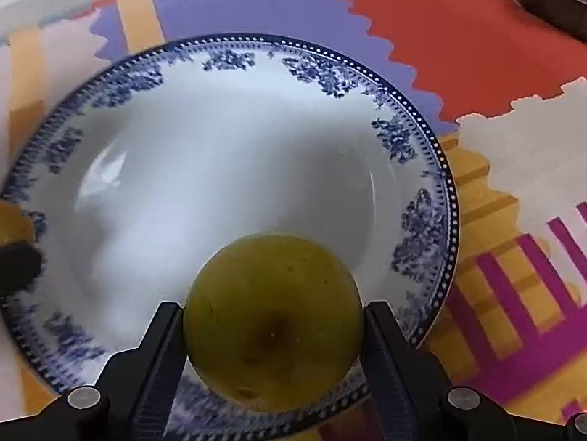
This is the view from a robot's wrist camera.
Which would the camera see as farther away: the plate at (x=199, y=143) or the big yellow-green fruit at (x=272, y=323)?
the plate
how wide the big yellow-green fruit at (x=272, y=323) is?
4.2 cm
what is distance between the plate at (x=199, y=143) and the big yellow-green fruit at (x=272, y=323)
14.5 cm
